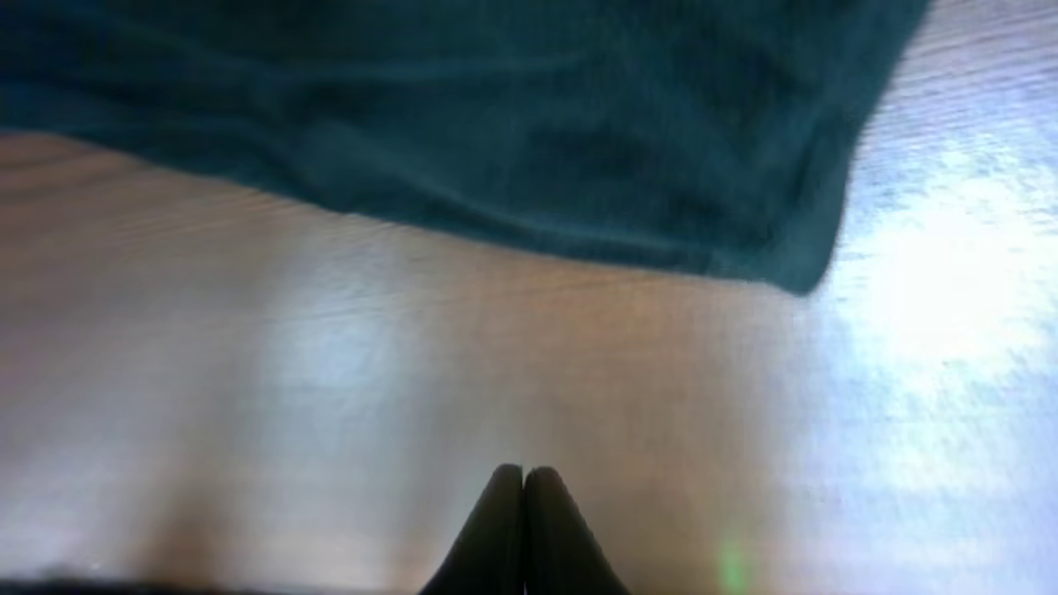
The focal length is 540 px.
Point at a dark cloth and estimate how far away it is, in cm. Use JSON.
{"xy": [612, 131], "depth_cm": 14.2}
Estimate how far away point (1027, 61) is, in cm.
11.6
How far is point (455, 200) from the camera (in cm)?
16.3
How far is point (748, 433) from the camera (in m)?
0.20
